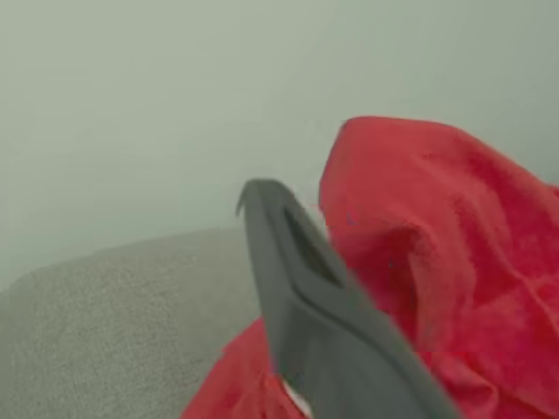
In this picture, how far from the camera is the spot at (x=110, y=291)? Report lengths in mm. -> 334 mm.
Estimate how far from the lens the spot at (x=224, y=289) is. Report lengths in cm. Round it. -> 34 cm.
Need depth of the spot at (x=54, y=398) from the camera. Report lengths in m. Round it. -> 0.28 m.
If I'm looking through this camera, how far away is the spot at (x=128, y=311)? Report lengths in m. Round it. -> 0.32 m.
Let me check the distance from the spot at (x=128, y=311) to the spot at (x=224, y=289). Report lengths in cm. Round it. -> 5 cm.
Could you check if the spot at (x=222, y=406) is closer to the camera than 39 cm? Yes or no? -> Yes.
